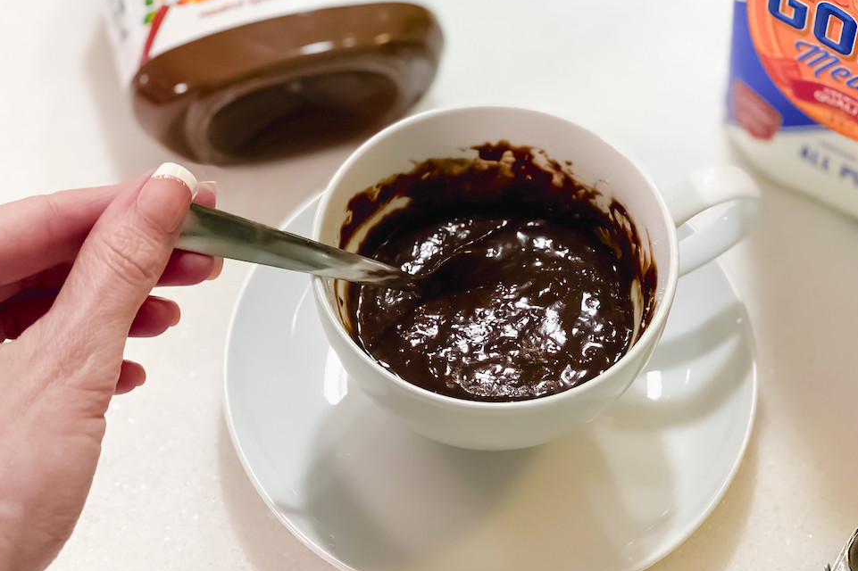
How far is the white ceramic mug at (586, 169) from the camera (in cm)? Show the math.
Endpoints: (311, 230), (744, 230)
Real size ≈ 12.1 cm
Size in the image = 744 - 311 = 433 px
Focal length ≈ 1530 px
Distance = focal length × real size / size in the image = 1530 × 12.1 / 433 = 42.8 cm
